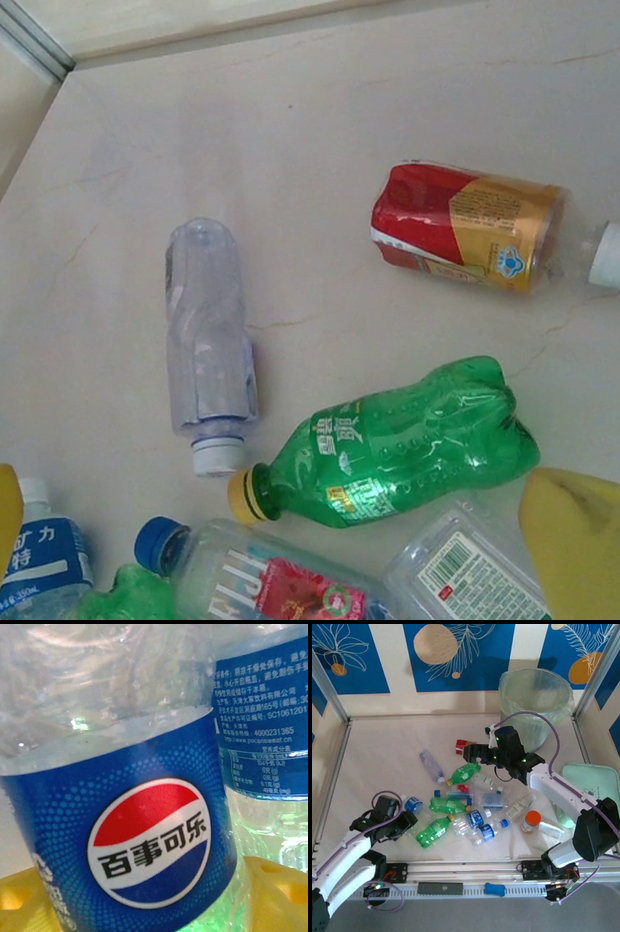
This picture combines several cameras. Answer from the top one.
How far must I push the gripper forward so the fingertips line up with the red-and-gold bottle near (467, 230)?
A: 396 mm B: 186 mm C: 87 mm D: 842 mm
B
do i go right to grab the green bottle near (409, 445)?
A: Yes B: No
A
Could you work out how far sideways the hand has to go to line up with the red-and-gold bottle near (467, 230)?
A: left by 103 mm B: right by 103 mm
B
how far till the fingertips are even with the green bottle near (409, 445)
A: 112 mm B: 54 mm
A
